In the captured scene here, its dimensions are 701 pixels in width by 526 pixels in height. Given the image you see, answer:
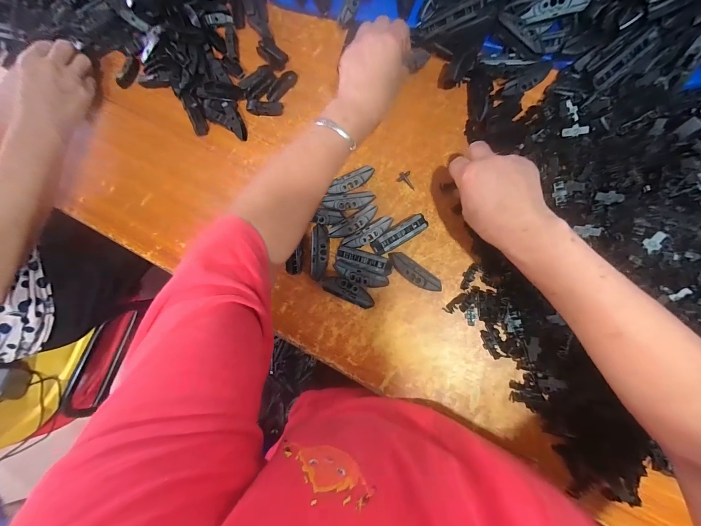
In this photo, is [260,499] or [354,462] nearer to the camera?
[260,499]

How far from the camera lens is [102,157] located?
1.539ft

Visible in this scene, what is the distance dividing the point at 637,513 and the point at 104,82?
0.903 m

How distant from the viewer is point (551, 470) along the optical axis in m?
0.337

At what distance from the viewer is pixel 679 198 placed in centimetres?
29.6

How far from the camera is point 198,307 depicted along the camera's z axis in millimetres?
213

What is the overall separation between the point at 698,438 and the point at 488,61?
40.9 cm

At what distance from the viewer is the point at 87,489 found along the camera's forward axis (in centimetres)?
13.1

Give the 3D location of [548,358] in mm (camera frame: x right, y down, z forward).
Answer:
(220, 105, 336)

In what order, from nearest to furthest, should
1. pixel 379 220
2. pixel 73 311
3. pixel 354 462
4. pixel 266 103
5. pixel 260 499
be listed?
pixel 260 499 < pixel 354 462 < pixel 379 220 < pixel 266 103 < pixel 73 311

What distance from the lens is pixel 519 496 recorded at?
22.4 centimetres

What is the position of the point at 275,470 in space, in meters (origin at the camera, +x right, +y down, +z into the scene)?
(-0.046, 0.128, 0.187)

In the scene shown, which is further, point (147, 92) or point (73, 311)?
point (73, 311)

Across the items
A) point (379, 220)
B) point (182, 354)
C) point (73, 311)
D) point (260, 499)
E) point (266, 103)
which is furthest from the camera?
point (73, 311)

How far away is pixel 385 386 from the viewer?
1.211 feet

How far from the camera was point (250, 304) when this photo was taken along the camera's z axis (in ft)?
0.770

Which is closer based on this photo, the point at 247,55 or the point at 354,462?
the point at 354,462

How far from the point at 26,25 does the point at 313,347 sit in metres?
0.703

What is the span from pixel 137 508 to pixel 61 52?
568 mm

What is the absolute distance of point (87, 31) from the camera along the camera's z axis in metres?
0.462

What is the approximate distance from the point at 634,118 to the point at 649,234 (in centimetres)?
13.0

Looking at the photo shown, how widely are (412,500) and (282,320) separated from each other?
9.48 inches

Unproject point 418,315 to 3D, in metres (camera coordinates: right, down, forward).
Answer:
(0.085, 0.065, 0.375)
